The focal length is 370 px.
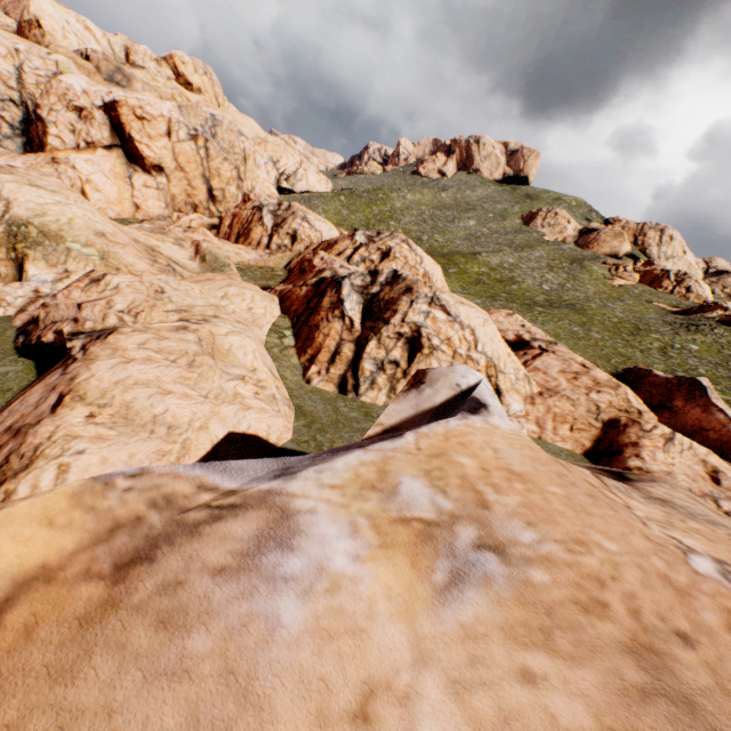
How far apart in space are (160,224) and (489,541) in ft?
173

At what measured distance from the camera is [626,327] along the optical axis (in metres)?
40.5

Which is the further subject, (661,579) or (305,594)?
(661,579)

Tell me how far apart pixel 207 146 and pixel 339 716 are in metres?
67.0

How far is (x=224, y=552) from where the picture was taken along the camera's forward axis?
2.89 metres

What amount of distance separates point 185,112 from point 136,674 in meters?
69.2

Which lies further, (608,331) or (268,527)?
(608,331)

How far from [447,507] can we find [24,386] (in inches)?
667

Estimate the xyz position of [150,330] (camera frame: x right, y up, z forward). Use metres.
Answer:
(-8.30, 1.34, 14.09)

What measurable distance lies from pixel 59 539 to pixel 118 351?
11.9 metres

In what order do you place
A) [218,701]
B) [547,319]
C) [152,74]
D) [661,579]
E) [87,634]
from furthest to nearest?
[152,74], [547,319], [661,579], [87,634], [218,701]

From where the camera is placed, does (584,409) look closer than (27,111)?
Yes

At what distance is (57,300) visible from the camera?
15.6 m

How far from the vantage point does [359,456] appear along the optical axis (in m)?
4.41

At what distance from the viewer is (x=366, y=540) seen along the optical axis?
3207mm

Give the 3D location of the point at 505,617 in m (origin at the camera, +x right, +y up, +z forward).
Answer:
(1.05, -1.89, 2.75)

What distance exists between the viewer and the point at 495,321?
27.2m

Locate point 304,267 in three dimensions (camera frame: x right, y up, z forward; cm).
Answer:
(-464, 741, 2773)

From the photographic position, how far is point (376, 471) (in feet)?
13.8

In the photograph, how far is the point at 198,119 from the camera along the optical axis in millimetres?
54000

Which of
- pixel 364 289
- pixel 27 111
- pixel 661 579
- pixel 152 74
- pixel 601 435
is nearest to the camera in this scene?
pixel 661 579

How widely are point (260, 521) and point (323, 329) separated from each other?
17.4m

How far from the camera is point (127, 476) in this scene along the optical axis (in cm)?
328
